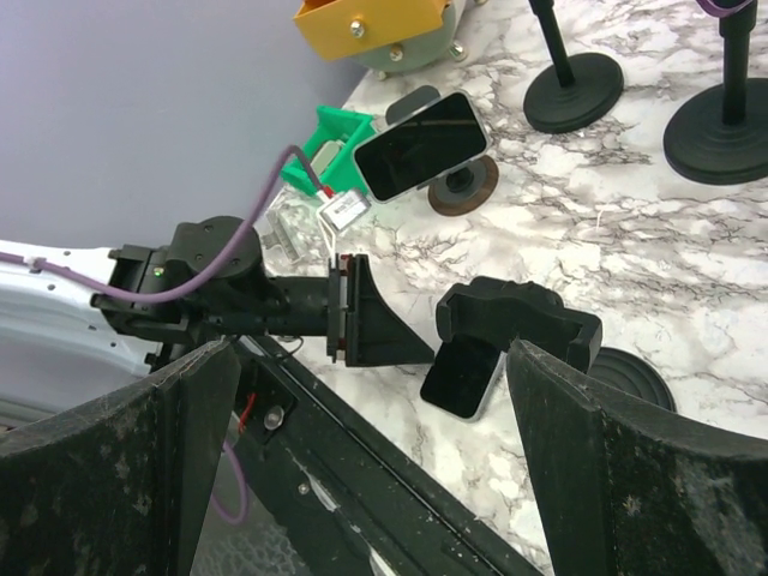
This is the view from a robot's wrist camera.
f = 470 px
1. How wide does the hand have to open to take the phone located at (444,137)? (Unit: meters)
0.072 meters
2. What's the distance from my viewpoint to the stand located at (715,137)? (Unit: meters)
0.422 meters
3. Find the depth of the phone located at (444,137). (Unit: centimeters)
51.1 centimeters
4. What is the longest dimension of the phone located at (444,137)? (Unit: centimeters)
14.6 centimeters
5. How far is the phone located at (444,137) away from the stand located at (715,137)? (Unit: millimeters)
254 millimeters
